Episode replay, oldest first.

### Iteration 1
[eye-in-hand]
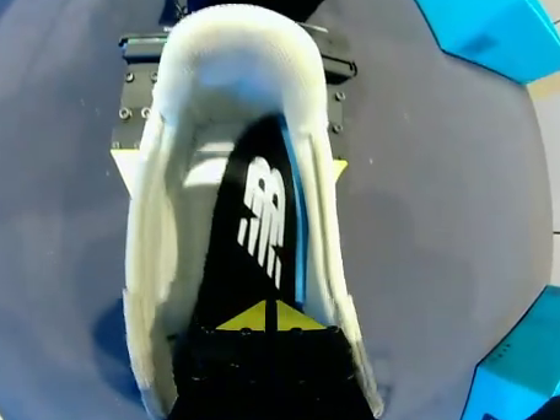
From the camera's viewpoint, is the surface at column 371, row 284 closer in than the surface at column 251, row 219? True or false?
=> False.
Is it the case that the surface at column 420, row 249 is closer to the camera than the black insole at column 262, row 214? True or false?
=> False.
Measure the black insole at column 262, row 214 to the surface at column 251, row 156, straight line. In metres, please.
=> Around 0.029 m.

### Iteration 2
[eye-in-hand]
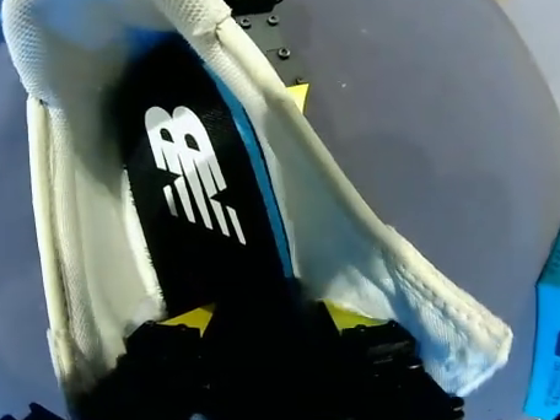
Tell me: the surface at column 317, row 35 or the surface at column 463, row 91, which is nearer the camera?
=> The surface at column 317, row 35.
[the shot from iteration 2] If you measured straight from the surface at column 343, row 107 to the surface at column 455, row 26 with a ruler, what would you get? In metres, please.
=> Around 0.211 m.
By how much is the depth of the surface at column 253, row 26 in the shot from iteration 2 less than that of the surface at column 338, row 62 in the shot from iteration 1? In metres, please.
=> 0.028 m.

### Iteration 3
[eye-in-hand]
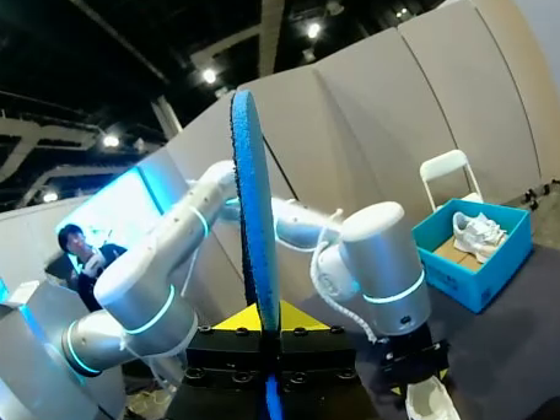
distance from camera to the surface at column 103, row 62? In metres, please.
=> Around 3.023 m.

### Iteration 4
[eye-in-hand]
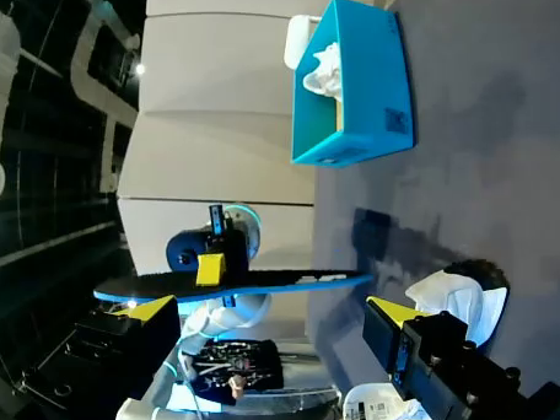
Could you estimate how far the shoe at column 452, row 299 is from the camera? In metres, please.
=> Around 0.208 m.
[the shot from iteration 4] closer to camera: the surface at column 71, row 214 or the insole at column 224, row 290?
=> The insole at column 224, row 290.
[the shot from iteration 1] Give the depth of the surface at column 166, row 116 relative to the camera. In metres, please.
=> Around 0.068 m.
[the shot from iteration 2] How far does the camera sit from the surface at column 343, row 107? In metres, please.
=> Around 0.148 m.
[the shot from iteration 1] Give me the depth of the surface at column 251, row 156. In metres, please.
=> Around 0.125 m.
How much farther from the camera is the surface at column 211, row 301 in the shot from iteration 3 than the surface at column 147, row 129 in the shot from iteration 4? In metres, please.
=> 0.394 m.
